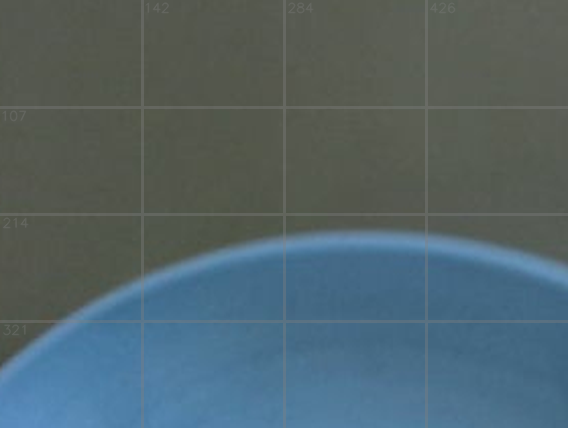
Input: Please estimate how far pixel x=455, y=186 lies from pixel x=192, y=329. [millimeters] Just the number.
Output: 62
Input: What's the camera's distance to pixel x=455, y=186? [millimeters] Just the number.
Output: 195
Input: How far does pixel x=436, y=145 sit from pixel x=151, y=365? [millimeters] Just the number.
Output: 75
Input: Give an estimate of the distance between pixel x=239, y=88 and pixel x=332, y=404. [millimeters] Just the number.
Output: 72
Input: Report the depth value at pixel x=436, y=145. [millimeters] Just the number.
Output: 197
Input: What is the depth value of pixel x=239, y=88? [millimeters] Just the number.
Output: 210
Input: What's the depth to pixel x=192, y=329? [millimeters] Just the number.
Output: 192
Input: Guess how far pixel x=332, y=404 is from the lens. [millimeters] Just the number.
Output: 195
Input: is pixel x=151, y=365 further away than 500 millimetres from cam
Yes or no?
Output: No.
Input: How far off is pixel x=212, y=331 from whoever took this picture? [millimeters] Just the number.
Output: 192
